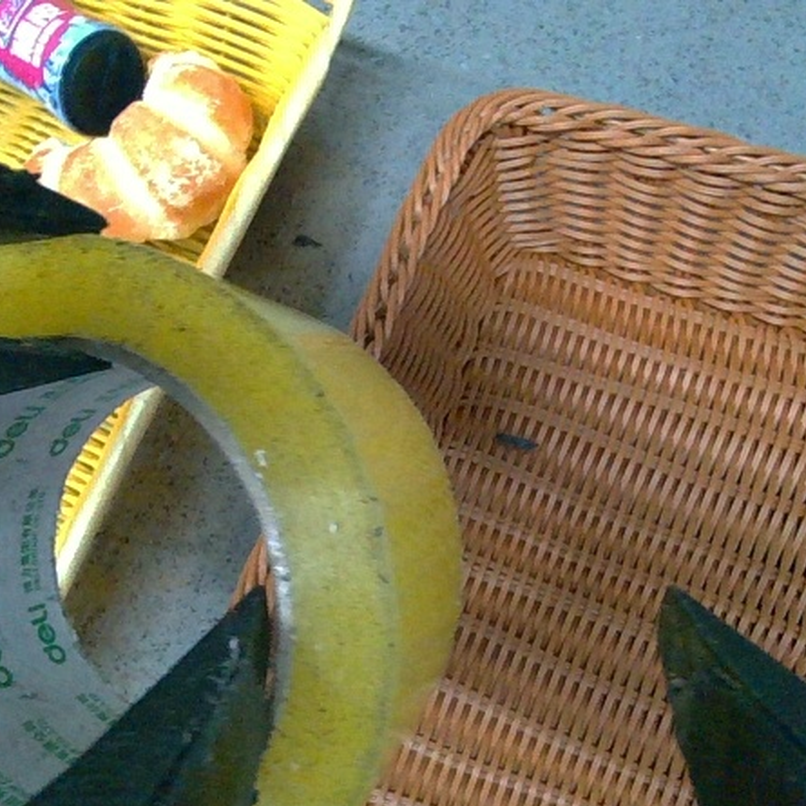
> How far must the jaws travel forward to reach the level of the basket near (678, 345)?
19.2 cm.
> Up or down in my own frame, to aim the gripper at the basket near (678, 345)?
The gripper should go down.
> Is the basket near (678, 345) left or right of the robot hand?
Confirmed: right.
